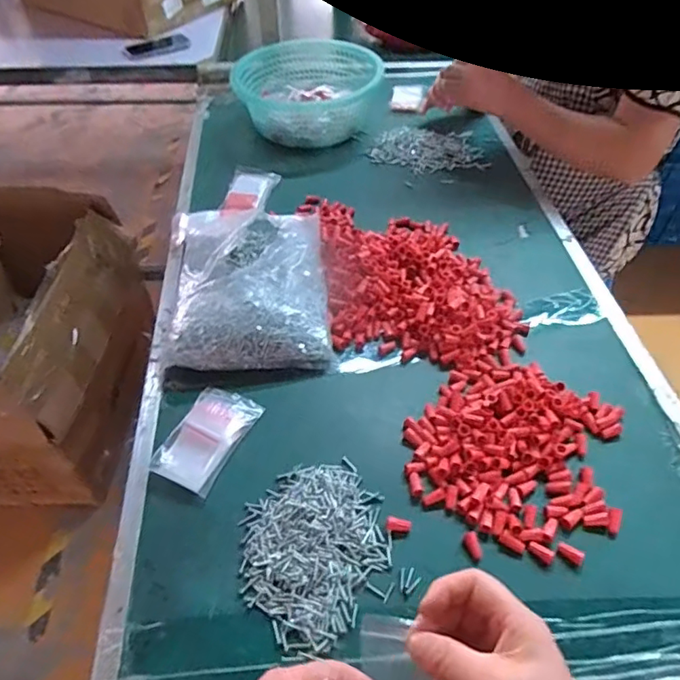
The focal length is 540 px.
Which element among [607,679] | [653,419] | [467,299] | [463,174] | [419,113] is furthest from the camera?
[419,113]

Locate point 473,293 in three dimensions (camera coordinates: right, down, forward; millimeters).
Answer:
(176, -62, 709)

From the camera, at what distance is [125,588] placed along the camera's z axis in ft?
1.57

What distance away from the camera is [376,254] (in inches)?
28.66

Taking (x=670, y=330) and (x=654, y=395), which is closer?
(x=654, y=395)

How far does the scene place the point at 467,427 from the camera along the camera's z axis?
569 mm

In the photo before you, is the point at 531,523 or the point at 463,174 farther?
the point at 463,174

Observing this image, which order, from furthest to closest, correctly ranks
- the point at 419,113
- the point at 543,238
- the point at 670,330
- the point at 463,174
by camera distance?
the point at 670,330
the point at 419,113
the point at 463,174
the point at 543,238

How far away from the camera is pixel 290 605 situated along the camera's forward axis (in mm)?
461

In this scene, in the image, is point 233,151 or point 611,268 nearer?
point 233,151

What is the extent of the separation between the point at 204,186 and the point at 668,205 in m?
1.67

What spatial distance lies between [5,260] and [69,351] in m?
0.57

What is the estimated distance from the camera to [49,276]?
3.742 feet

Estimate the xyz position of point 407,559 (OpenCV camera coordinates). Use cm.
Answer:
(6.2, 20.3, 49.4)

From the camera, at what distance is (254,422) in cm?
58.7

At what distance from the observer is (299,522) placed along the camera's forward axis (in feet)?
1.65

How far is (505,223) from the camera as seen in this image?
33.13 inches

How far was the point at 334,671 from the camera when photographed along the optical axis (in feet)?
1.09

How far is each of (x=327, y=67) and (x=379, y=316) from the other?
66.8 cm

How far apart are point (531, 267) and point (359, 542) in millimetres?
482

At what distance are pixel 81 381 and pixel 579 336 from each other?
1.01 m

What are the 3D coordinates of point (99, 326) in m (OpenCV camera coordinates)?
(-0.564, -0.033, 1.256)

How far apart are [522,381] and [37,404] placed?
3.027 feet
